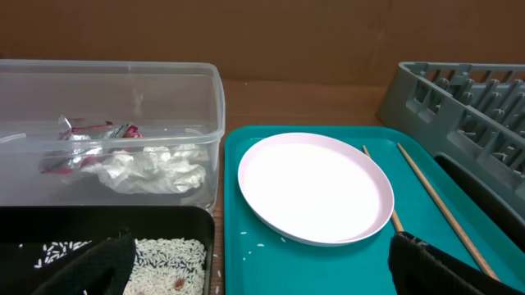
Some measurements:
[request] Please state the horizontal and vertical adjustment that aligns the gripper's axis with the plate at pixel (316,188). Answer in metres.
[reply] right by 0.066 m and down by 0.119 m
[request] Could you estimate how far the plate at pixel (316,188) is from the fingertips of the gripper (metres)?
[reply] 0.248 m
